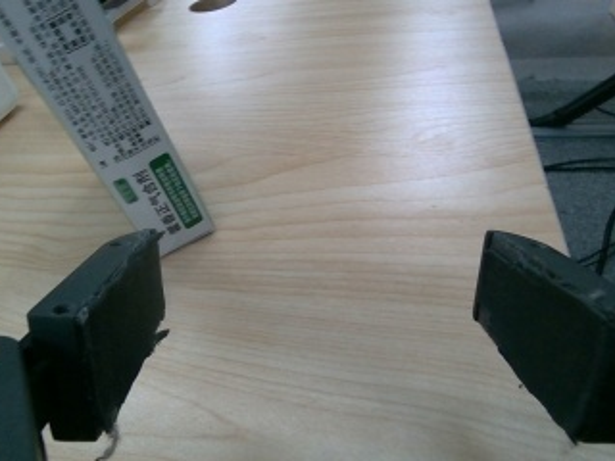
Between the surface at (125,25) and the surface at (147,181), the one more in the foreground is the surface at (147,181).
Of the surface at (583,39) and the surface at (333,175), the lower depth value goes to the surface at (333,175).
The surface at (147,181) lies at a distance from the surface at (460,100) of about 0.17 metres.
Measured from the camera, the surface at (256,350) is 0.14 metres away.
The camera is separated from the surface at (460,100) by 0.23 metres.
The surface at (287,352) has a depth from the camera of 0.14 metres.
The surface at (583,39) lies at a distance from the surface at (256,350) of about 2.02 metres.
